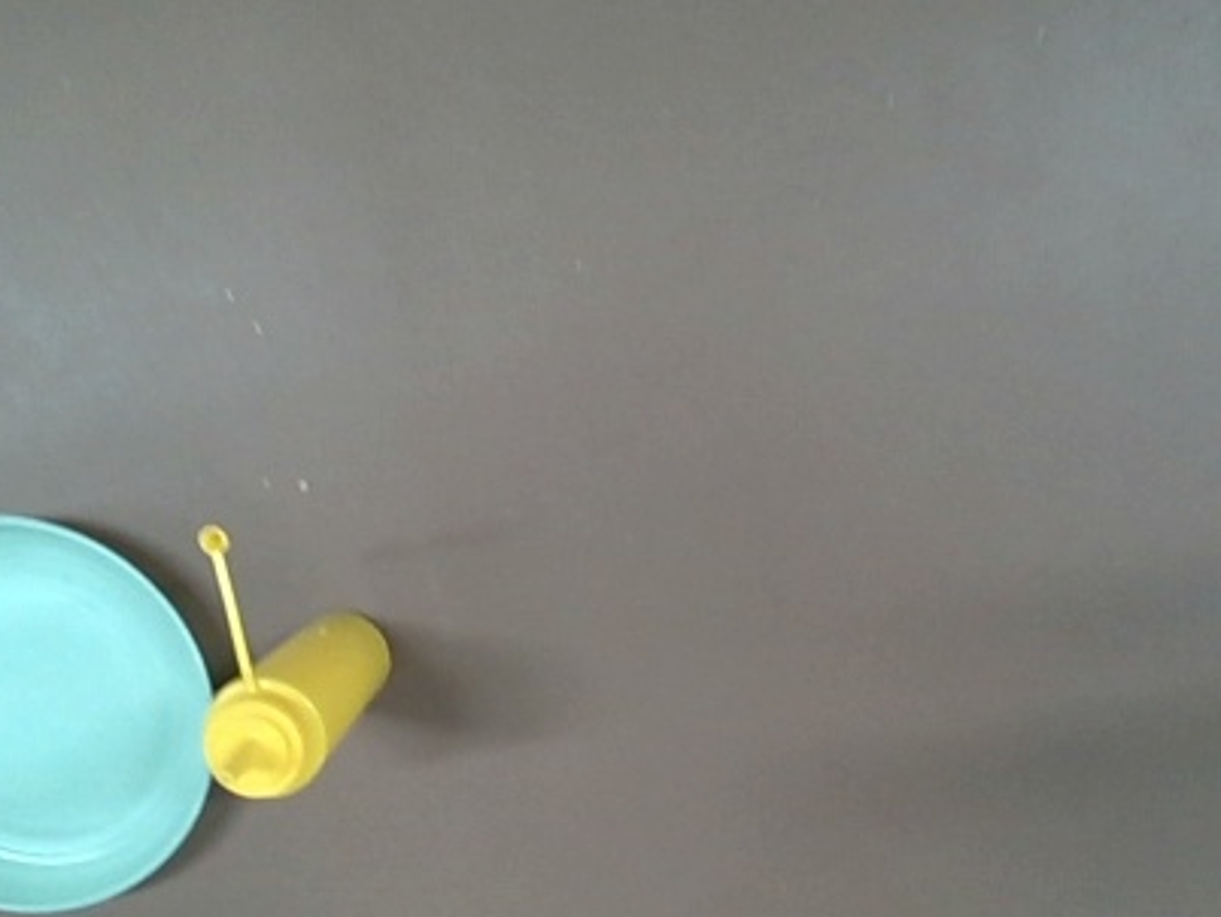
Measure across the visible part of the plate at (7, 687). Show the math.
Real span: about 19.8 cm
Opposite edges: (9, 517), (9, 909)
Apparent span = 909 - 517 = 392 px
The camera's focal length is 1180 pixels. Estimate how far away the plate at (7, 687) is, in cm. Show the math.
Depth = focal length * real span / apparent span = 1180 * 19.8 / 392 = 59.6 cm
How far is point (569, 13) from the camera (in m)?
0.53
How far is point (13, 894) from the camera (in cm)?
59.0
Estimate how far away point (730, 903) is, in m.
0.60
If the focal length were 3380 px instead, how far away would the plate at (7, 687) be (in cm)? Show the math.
Depth = focal length * real span / apparent span = 3380 * 19.8 / 392 = 170.7 cm
